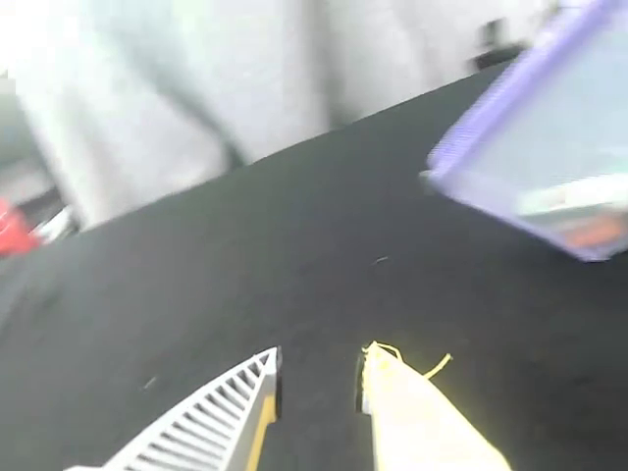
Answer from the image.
Give me the range from the camera to the point at [135, 266]. In cm, please. Reply in plain English. It's roughly 42.2 cm from the lens.
What's the as-the-crow-flies distance from the point at [135, 266] to the point at [506, 405], in cm? Reply in plain English. That's roughly 32.8 cm.
How far is the point at [398, 313] located from the point at [116, 381], in cm? Reply in plain English. approx 22.3 cm
Estimate depth: the point at [528, 331]. In cm, please. Reply in plain English. Close to 26.2 cm.
Please identify which of the point at [249, 276] and the point at [398, 313] is nearest the camera. Reply in plain English. the point at [398, 313]
What depth does the camera see the point at [506, 405] at, in cm? Reply in plain English. That's 24.3 cm.
What's the camera depth reading for the point at [116, 381], in cm? Reply in plain English. 34.7 cm.
